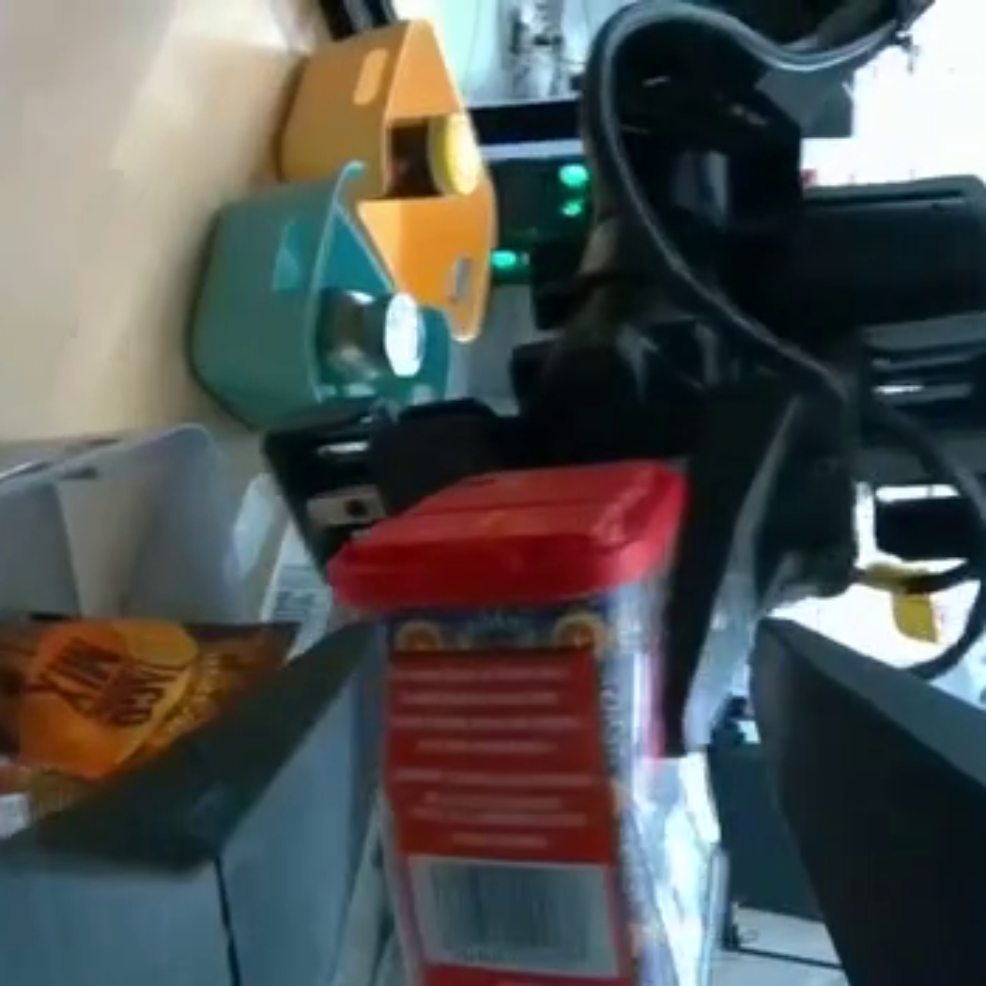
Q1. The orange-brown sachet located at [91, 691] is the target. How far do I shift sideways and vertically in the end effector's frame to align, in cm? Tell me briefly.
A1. Go 15.5 cm to the left and 12.7 cm down.

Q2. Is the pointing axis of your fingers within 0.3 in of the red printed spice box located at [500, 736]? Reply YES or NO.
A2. NO

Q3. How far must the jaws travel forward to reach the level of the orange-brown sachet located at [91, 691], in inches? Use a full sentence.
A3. Along the gripper's pointing direction, the orange-brown sachet located at [91, 691] lies ahead of the fingertips by 7.6 in.

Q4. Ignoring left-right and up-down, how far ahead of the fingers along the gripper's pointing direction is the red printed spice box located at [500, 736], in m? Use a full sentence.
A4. Along where the gripper points, the separation between its tips and the red printed spice box located at [500, 736] is 0.008 m.

